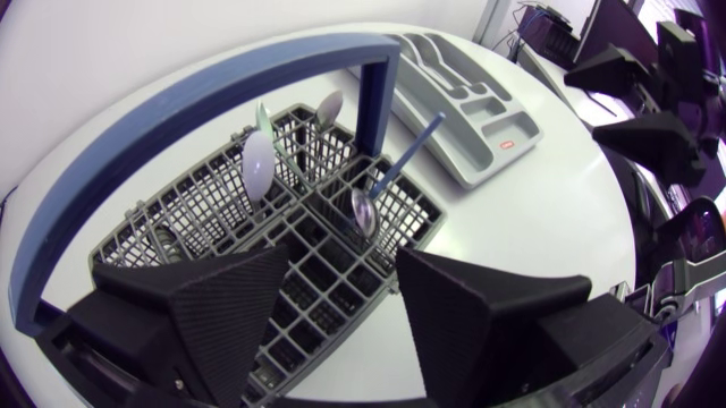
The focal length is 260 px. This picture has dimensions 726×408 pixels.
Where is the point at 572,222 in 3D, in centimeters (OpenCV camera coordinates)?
(38.3, 6.6, 32.2)

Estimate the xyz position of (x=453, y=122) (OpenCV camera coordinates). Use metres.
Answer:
(0.157, -0.097, 0.372)

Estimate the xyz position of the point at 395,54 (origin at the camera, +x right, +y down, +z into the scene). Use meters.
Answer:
(0.020, -0.061, 0.109)

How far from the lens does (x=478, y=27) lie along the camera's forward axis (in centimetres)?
68.7

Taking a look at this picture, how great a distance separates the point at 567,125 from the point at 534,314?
29.96 inches

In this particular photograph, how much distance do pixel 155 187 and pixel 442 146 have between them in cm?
38.1

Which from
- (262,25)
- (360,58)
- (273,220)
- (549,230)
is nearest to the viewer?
(360,58)

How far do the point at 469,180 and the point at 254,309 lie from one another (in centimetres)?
28.5

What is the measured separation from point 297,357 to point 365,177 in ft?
0.383

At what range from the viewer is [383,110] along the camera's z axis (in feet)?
0.459

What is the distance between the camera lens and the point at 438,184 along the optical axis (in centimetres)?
32.6

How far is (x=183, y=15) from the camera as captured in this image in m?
0.348

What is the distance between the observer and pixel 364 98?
0.134 metres

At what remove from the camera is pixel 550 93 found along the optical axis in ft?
2.000

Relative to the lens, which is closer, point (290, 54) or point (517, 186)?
point (290, 54)

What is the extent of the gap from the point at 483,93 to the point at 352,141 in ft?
1.230

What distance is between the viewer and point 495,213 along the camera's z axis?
0.311 metres

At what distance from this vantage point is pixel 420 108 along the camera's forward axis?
41.2 cm

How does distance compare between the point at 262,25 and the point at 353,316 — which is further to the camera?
the point at 262,25

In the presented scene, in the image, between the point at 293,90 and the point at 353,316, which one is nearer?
the point at 353,316

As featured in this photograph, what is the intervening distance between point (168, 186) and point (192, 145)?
0.209 m

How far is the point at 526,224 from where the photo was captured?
12.09 inches

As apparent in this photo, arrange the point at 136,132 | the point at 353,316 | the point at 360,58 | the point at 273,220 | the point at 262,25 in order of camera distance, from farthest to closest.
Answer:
the point at 262,25, the point at 273,220, the point at 353,316, the point at 360,58, the point at 136,132
